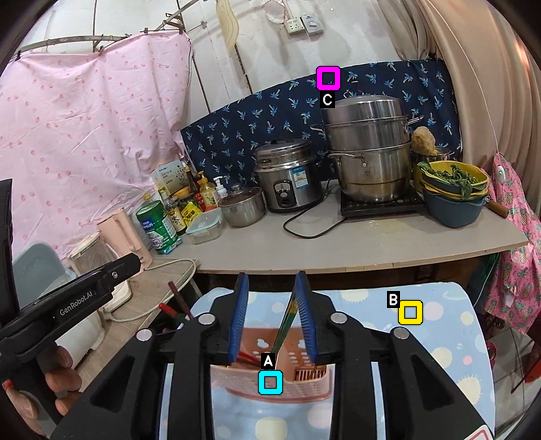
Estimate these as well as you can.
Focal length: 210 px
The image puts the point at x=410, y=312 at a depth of 321mm.
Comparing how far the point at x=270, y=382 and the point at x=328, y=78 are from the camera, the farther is the point at x=328, y=78.
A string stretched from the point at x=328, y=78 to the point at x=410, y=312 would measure 903mm.
